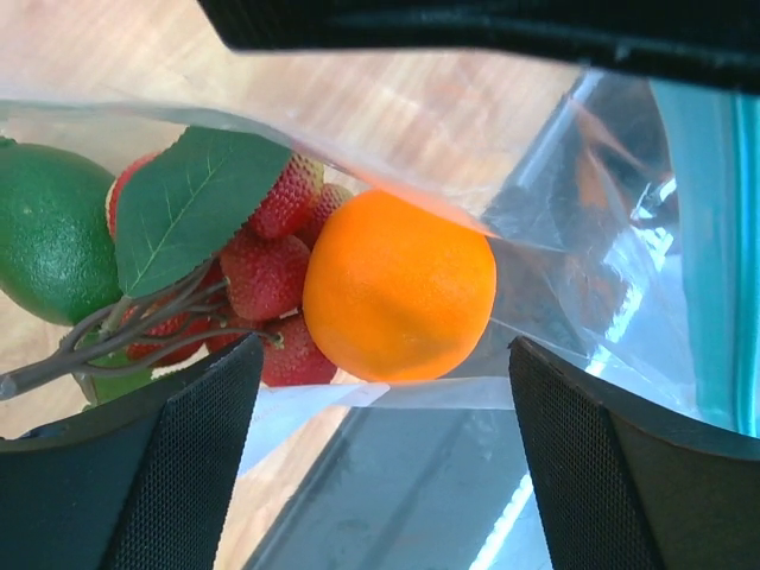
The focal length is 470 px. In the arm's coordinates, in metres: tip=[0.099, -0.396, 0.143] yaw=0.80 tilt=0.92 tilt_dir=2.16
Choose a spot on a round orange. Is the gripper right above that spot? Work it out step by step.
Round orange: pixel (399, 290)
Where the gripper would land: (328, 328)
Offset right in the picture ≈ 0.009 m
Offset up in the picture ≈ 0.020 m
Picture right, in the arm's axes = (cos(yaw), sin(yaw)) = (cos(0.80), sin(0.80)) = (0.697, 0.717)
Picture up, in the arm's axes = (-sin(yaw), cos(yaw)) = (-0.717, 0.697)
Move = offset right · picture right + offset up · picture up = 0.009 · (0.697, 0.717) + 0.020 · (-0.717, 0.697) = (-0.008, 0.020) m
Target = tip + move = (0.099, -0.396) + (-0.008, 0.020) = (0.091, -0.376) m
Length of the move = √((-0.008)² + 0.020²) = 0.022 m
Lined up (within 0.02 m)? 0.022 ≥ 0.02, so no
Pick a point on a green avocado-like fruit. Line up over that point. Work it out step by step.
Green avocado-like fruit: pixel (40, 276)
Where the gripper would land: (328, 328)
Offset right in the picture ≈ -0.122 m
Offset up in the picture ≈ 0.025 m
Picture right, in the arm's axes = (cos(yaw), sin(yaw)) = (cos(0.80), sin(0.80)) = (0.697, 0.717)
Picture up, in the arm's axes = (-sin(yaw), cos(yaw)) = (-0.717, 0.697)
Move = offset right · picture right + offset up · picture up = -0.122 · (0.697, 0.717) + 0.025 · (-0.717, 0.697) = (-0.103, -0.070) m
Target = tip + move = (0.099, -0.396) + (-0.103, -0.070) = (-0.004, -0.466) m
Length of the move = √((-0.103)² + (-0.070)²) = 0.125 m
Lined up before the move (within 0.02 m)? 0.125 ≥ 0.02, so no
